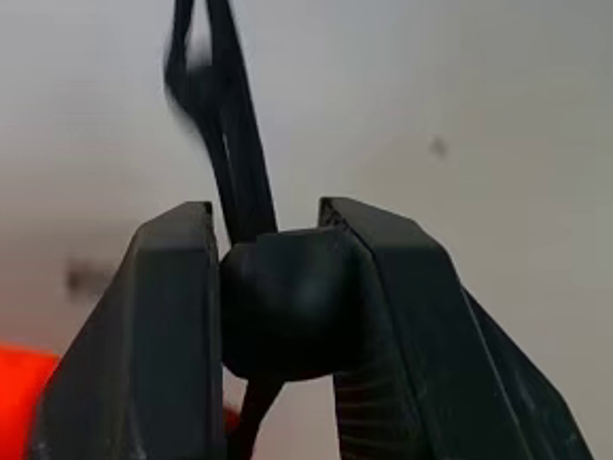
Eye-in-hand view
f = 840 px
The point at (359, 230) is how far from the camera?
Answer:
3 in
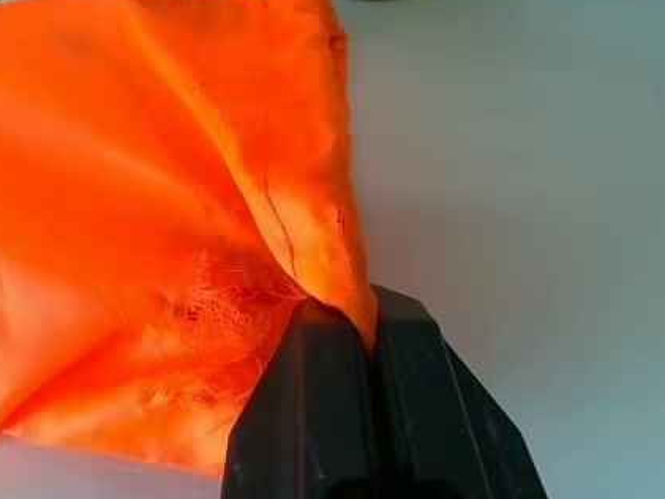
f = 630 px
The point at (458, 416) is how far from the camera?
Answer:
3 in
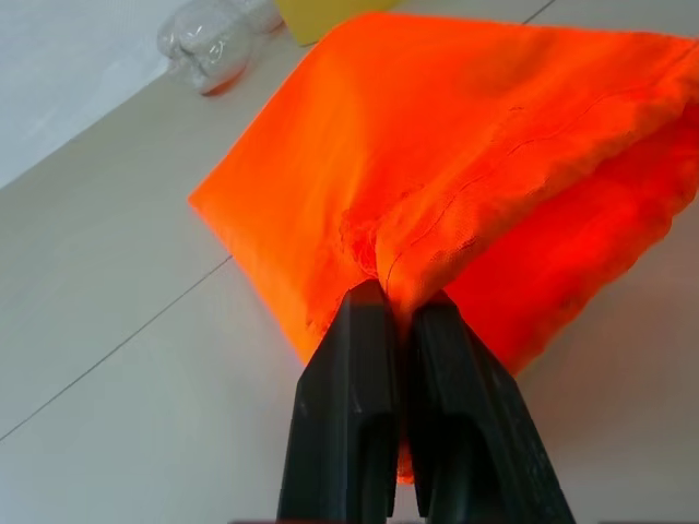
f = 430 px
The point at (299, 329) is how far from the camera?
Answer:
5 in
